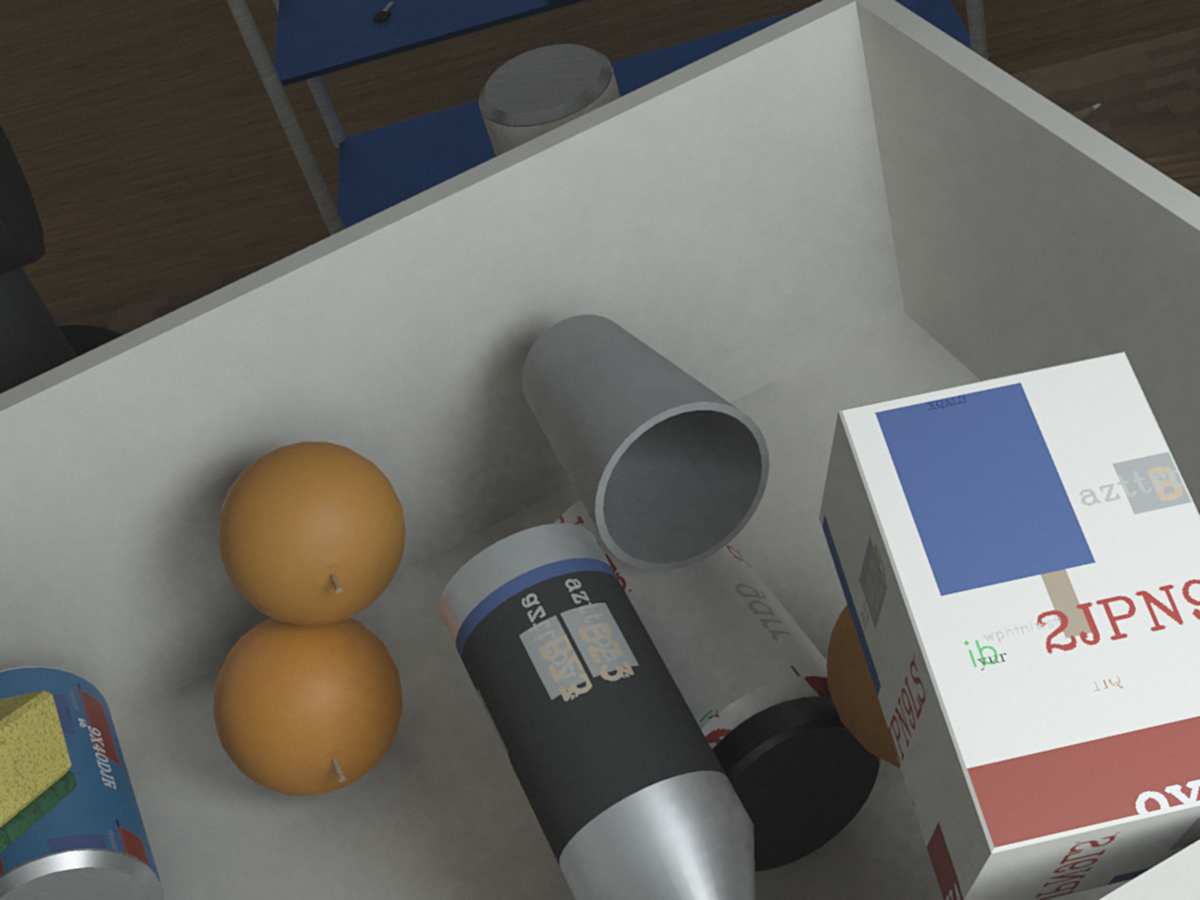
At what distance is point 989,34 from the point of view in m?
2.23

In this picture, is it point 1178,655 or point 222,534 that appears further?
point 222,534

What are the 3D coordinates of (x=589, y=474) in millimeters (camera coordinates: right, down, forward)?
(-4, 9, 575)

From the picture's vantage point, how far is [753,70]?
67.1 cm

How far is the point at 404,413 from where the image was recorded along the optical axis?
0.69m

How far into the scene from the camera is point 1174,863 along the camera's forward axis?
1.223 feet

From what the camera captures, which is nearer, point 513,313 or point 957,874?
point 957,874

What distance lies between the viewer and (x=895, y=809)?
1.948ft

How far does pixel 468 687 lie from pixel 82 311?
0.42 metres

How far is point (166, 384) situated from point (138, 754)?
0.17 metres

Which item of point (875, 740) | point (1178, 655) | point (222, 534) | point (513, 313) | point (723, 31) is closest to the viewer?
point (1178, 655)

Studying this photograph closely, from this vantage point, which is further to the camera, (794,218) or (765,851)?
(794,218)

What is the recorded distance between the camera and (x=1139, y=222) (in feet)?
1.81

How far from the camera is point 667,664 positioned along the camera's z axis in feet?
1.88

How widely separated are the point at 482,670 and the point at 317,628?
11.7 centimetres

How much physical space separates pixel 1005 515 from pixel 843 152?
333 mm

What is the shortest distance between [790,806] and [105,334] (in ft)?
1.63

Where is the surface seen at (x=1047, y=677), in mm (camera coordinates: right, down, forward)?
(106, 54, 393)

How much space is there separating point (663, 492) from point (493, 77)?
0.27 meters

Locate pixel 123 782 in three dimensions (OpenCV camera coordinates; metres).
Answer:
(-0.183, 0.128, 0.637)

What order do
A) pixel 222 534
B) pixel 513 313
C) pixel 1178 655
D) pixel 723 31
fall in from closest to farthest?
1. pixel 1178 655
2. pixel 222 534
3. pixel 513 313
4. pixel 723 31

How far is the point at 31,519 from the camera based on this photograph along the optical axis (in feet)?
2.12

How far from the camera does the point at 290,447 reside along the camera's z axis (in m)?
0.62
